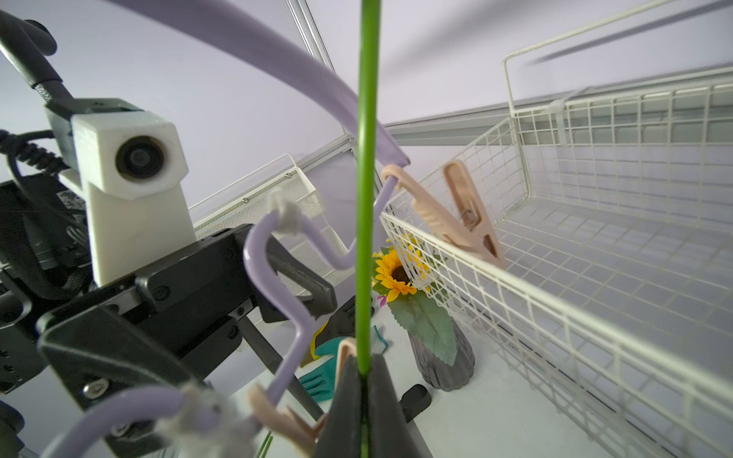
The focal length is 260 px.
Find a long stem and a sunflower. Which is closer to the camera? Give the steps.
Long stem: at (367, 110), depth ≈ 5.9 cm
Sunflower: at (393, 277), depth ≈ 33.4 cm
Depths: 5.9 < 33.4
Answer: long stem
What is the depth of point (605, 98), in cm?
16.4
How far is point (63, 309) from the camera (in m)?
0.12
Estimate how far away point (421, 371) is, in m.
0.47
